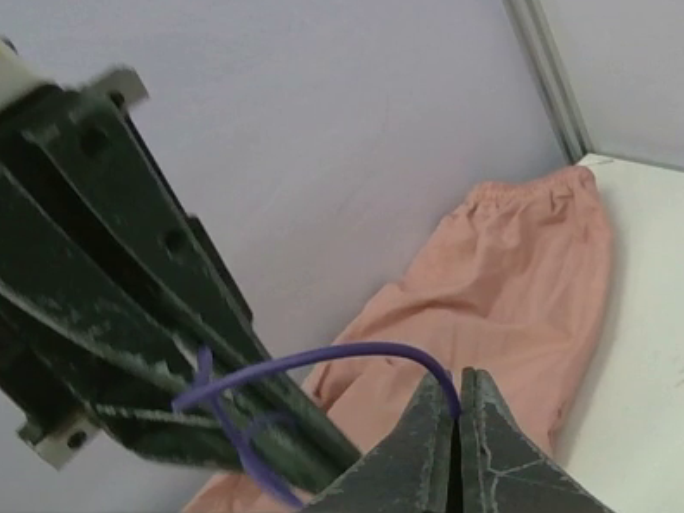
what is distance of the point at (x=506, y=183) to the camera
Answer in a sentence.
The depth is 95.0 cm.
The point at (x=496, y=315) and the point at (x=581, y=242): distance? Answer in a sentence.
I'd say 12.0 cm.
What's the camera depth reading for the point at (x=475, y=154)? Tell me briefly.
91.2 cm from the camera.
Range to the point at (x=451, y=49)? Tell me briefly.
Looks like 85.9 cm.
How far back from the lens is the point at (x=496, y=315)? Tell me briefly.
76.6 cm from the camera.
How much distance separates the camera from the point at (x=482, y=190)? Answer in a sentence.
Its depth is about 88.8 cm.
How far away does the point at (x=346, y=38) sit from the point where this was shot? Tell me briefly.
About 79.6 cm from the camera.
